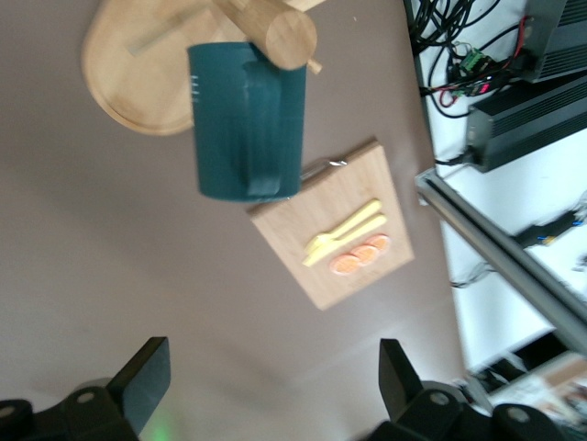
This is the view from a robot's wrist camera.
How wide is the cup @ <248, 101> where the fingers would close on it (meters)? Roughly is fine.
0.06
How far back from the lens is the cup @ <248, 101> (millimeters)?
175
